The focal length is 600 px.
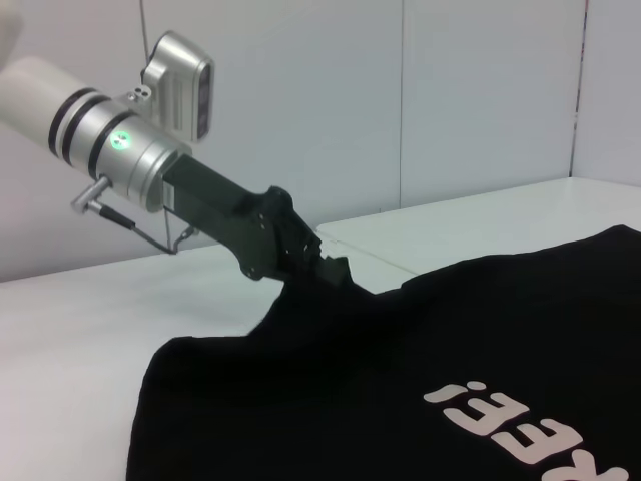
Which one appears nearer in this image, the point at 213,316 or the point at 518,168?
the point at 213,316

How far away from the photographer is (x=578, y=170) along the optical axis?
1201 millimetres

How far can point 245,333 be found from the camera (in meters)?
0.568

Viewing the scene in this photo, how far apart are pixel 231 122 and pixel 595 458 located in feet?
2.076

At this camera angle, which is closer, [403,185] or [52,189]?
[52,189]

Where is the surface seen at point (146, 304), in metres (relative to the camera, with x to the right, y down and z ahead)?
(-0.191, 0.066, 0.647)

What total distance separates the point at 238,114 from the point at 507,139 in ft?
1.718

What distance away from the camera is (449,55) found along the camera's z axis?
1.001 metres

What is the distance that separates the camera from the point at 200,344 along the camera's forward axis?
1.608 feet

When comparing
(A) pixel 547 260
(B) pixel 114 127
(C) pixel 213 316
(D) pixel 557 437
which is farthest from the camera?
(A) pixel 547 260

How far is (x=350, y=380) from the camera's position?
0.466 m

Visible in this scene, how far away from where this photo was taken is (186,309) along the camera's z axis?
0.629 meters

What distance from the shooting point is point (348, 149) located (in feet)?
3.133

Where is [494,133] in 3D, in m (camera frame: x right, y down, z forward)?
(0.301, -0.195, 1.095)

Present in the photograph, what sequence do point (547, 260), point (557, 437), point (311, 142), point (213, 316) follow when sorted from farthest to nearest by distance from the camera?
1. point (311, 142)
2. point (547, 260)
3. point (213, 316)
4. point (557, 437)

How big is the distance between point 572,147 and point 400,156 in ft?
1.346

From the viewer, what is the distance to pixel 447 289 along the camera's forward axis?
2.097 feet

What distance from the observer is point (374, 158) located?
983 mm

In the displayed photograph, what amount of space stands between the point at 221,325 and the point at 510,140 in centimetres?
73.6

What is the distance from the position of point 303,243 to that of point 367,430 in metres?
0.160

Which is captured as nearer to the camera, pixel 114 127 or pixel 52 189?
pixel 114 127

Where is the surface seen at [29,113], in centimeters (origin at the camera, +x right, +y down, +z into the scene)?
(-23.1, -9.9, 47.5)

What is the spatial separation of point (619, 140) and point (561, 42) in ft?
0.681
